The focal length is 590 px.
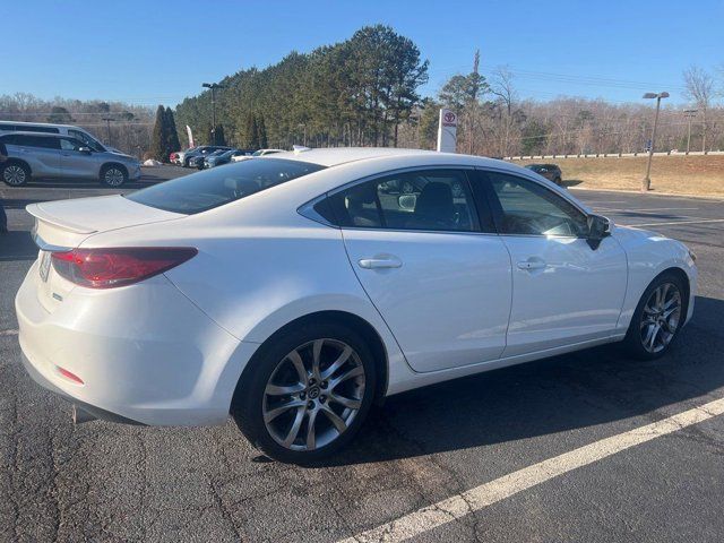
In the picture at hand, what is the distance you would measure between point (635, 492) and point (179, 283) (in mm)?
2382

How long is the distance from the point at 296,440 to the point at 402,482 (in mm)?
566

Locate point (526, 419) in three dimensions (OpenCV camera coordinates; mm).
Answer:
(1013, 908, 3656)

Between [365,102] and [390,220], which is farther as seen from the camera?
[365,102]

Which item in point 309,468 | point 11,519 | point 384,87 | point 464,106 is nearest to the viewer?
point 11,519

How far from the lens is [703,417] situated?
3746 mm

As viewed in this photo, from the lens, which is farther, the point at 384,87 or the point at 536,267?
the point at 384,87

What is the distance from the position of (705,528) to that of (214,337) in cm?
233

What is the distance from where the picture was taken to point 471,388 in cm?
411

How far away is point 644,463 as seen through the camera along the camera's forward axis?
10.4 ft

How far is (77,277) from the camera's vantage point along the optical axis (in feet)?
8.58

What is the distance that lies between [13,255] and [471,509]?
755cm

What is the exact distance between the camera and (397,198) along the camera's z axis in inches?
133

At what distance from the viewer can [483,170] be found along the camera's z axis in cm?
375

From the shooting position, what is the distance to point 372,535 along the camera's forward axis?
2.51 m

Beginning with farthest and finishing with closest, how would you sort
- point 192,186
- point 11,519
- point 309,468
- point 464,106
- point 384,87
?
point 464,106, point 384,87, point 192,186, point 309,468, point 11,519

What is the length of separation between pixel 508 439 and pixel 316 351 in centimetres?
129

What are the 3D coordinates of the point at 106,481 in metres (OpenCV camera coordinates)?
(-1.22, 1.01, 2.85)

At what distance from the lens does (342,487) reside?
2.88 m

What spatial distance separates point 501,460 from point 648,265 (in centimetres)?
216

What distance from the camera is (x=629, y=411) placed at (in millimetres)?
3820

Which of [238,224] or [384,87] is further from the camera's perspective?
[384,87]

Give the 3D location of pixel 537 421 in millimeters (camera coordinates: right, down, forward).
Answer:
(1075, 916, 3633)
